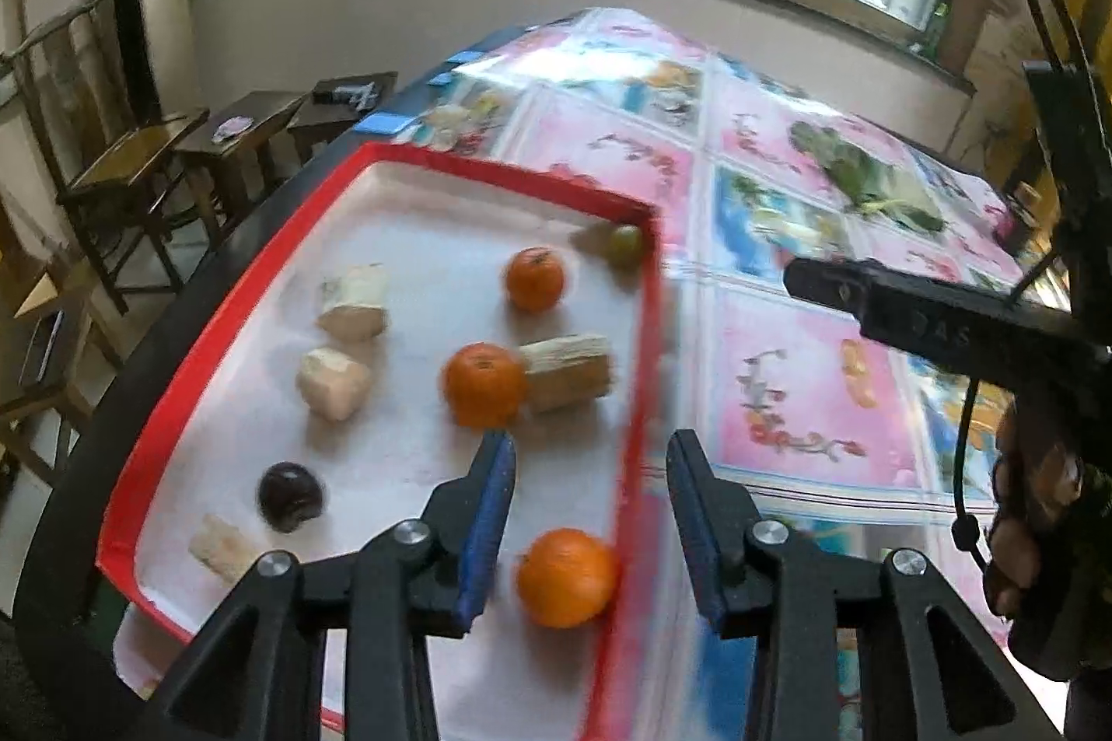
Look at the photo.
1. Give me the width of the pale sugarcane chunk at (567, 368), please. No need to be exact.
4 cm.
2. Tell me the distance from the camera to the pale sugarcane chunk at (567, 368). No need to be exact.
20 cm.
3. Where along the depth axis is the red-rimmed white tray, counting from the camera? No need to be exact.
13 cm.
